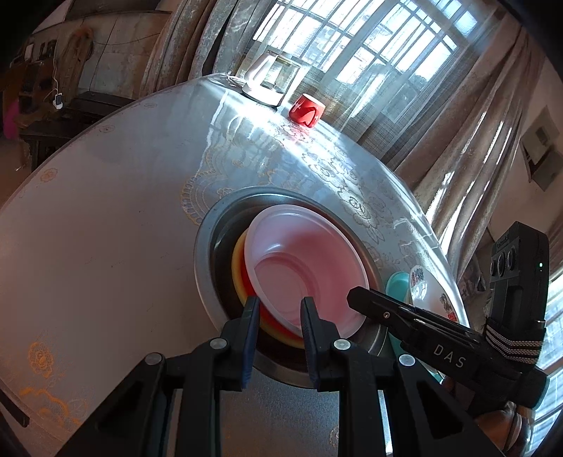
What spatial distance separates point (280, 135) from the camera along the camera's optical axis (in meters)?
0.442

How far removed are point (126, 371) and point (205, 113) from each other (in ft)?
1.417

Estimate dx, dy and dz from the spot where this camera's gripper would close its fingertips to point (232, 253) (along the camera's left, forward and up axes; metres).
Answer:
(0.033, 0.020, 0.029)

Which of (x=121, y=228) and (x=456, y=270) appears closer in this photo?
(x=121, y=228)

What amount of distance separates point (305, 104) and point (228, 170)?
409 millimetres

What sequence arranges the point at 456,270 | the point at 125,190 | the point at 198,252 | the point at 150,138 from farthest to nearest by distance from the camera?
the point at 456,270
the point at 150,138
the point at 125,190
the point at 198,252

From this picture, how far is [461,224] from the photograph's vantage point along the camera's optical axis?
39.61 inches

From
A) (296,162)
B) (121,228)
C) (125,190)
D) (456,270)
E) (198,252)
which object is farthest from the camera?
(456,270)

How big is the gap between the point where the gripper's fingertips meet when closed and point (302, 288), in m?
0.069

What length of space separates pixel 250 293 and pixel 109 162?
230 mm

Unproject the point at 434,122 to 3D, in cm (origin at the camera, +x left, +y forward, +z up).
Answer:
(-79.6, 76.6, 63.7)

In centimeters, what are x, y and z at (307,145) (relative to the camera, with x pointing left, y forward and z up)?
(-6.8, 48.4, 24.6)

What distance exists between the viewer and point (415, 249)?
455 mm

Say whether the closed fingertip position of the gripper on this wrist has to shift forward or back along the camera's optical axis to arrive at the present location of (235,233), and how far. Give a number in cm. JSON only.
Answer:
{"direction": "forward", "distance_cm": 3.1}

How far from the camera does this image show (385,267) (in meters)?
0.329

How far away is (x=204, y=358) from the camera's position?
0.069m

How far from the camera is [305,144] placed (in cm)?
47.6

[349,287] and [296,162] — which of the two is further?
[296,162]

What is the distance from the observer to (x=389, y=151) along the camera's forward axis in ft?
3.413

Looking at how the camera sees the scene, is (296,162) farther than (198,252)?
Yes

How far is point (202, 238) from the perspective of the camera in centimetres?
13.1

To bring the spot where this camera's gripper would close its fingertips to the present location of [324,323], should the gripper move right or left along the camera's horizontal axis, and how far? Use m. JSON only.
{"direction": "right", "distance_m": 0.021}

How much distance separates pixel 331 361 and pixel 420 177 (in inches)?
49.46

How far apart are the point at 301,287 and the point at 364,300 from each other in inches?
2.48

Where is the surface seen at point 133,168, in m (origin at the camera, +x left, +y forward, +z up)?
(0.168, 0.196, 0.089)

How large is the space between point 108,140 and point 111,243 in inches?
6.84

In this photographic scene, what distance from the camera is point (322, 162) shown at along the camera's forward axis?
17.92 inches
